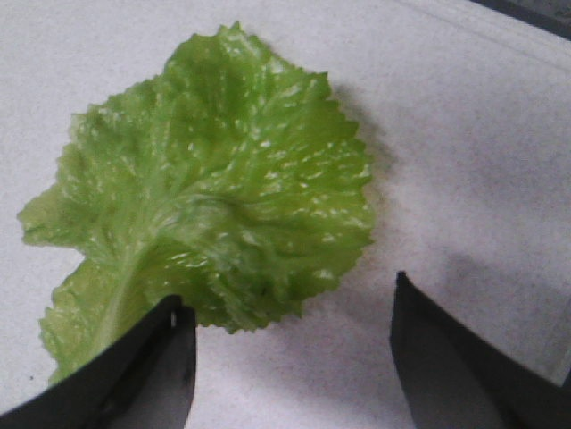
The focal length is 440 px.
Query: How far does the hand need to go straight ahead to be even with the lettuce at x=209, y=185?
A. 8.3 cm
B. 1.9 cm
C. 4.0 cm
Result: C.
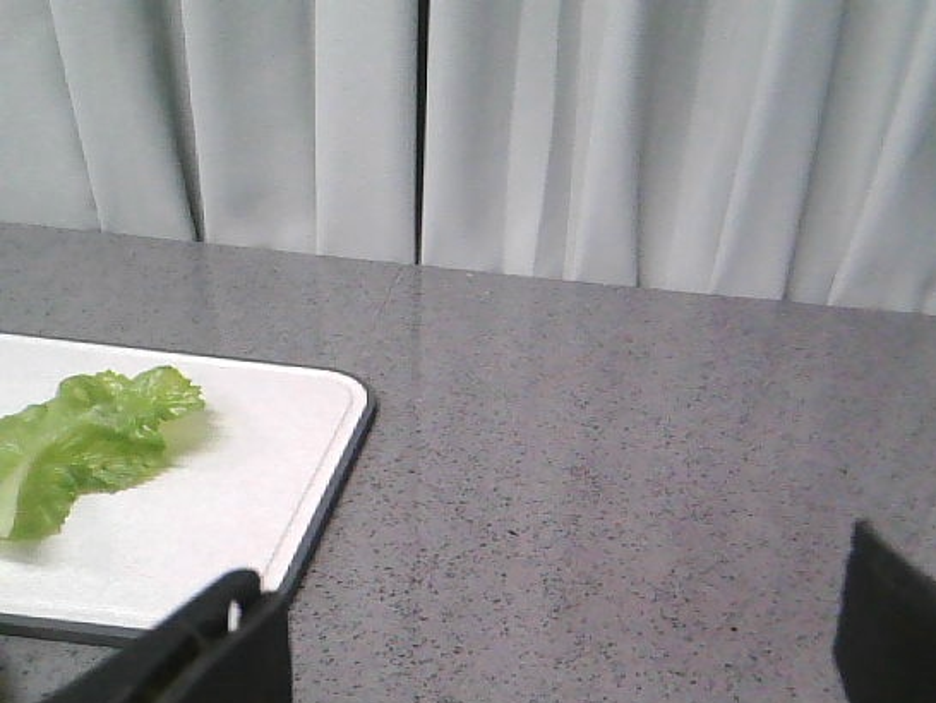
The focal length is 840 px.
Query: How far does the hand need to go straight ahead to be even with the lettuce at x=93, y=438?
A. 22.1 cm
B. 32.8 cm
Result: B.
